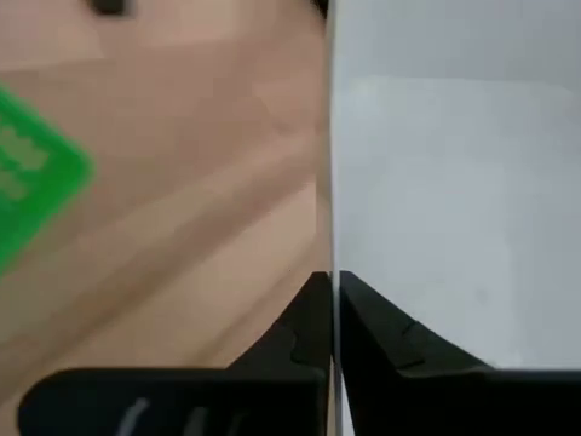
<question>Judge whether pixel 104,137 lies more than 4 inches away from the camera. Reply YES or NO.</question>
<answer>YES</answer>
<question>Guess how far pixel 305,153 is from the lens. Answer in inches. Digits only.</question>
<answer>13.3</answer>
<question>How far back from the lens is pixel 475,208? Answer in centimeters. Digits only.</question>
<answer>16.8</answer>
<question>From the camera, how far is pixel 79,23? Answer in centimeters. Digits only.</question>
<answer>24.3</answer>
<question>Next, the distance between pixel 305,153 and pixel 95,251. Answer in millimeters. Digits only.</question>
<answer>194</answer>
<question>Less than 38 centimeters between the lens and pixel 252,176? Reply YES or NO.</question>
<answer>YES</answer>
